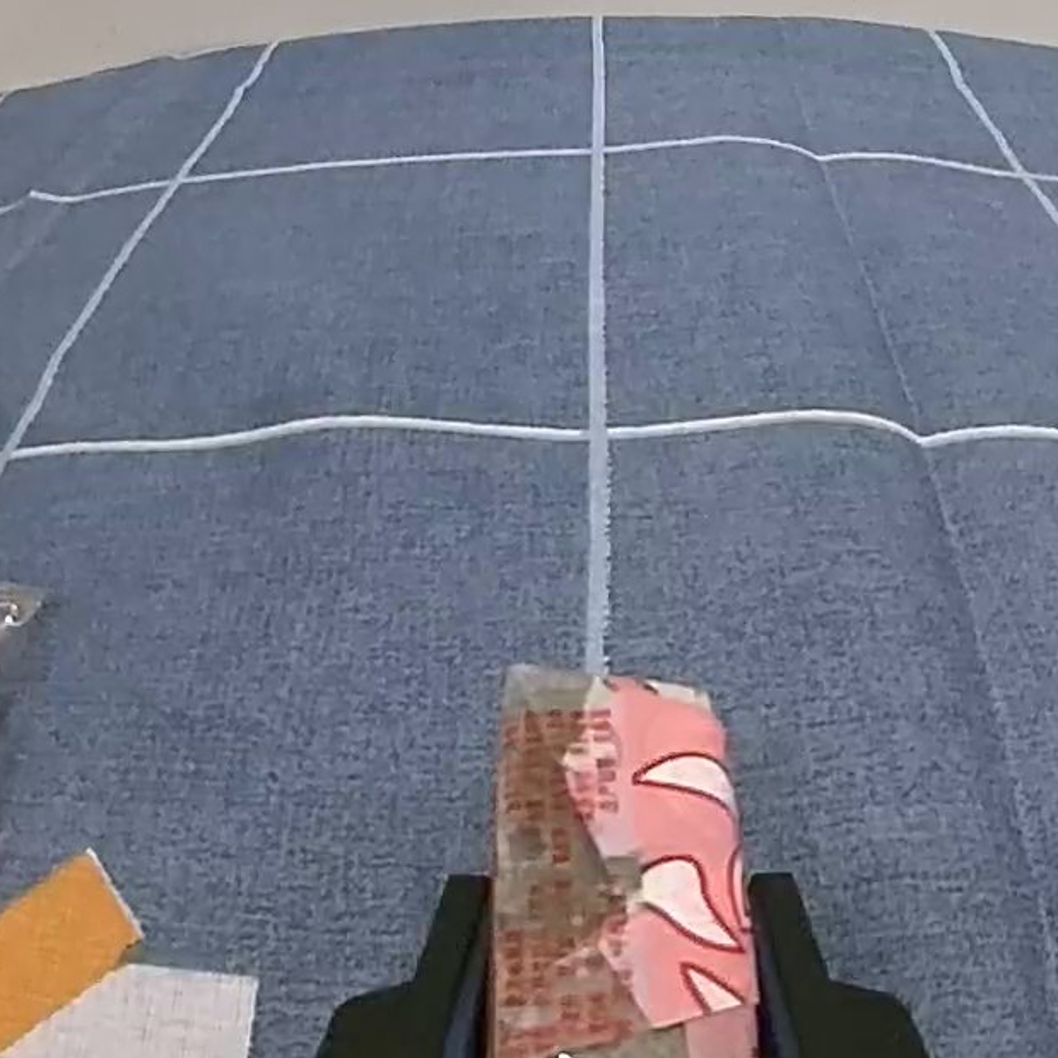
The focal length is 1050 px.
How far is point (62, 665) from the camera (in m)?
0.157
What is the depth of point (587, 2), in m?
0.346
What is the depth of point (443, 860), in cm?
13.5
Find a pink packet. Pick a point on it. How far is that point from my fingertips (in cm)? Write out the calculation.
Where the fingertips would meet: at (624, 915), depth ~ 12.9 cm
Pink packet: at (619, 884), depth ~ 10.1 cm
Forward = object depth - fingertip depth = 10.1 - 12.9 = -2.8 cm
Right of the fingertips ~ -0.1 cm
Down from the fingertips ~ -1.1 cm
Distance = sqrt(forward**2 + right**2 + down**2) = sqrt((-2.8)**2 + (-0.1)**2 + (-1.1)**2) = 3.0 cm
